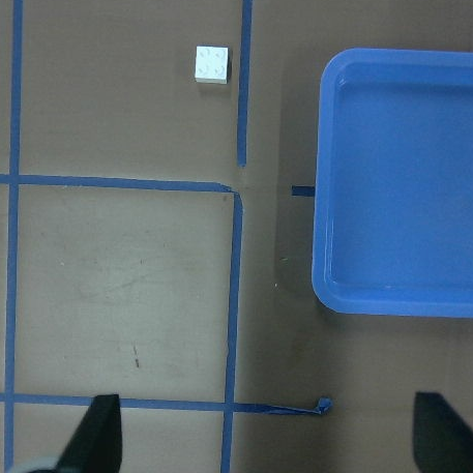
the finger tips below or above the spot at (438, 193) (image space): below
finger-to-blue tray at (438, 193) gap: 42 cm
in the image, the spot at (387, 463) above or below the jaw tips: below
